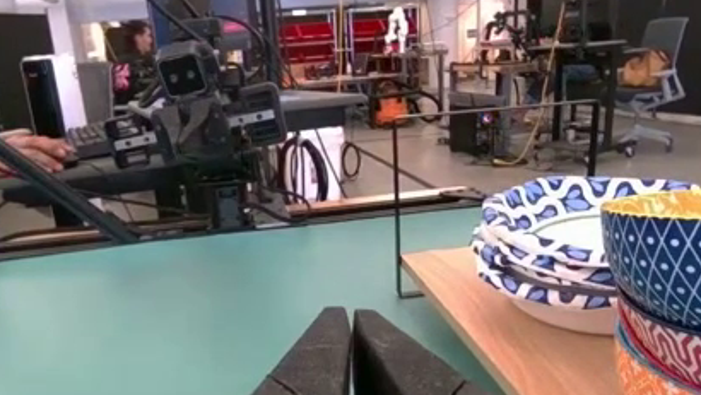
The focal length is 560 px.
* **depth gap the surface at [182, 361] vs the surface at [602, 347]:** 0.09 metres
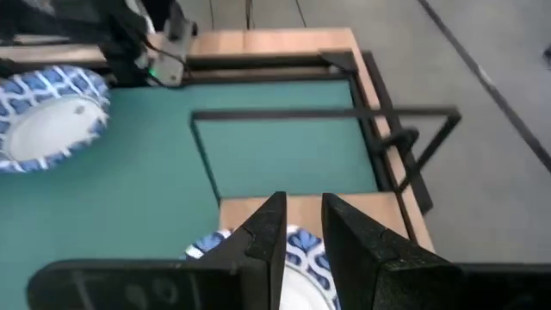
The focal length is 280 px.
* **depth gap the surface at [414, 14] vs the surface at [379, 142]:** 1.94 metres
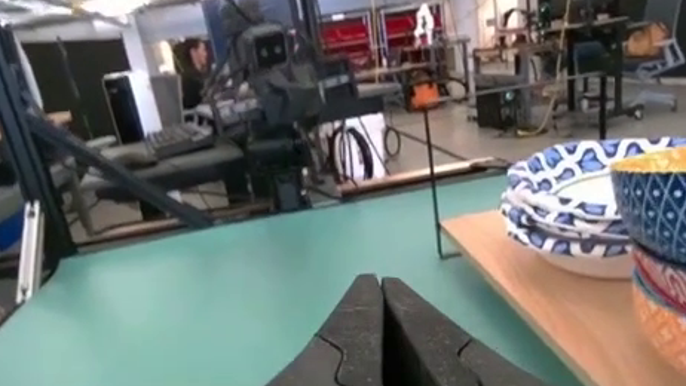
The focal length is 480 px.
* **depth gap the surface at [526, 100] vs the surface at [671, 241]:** 5.01 metres
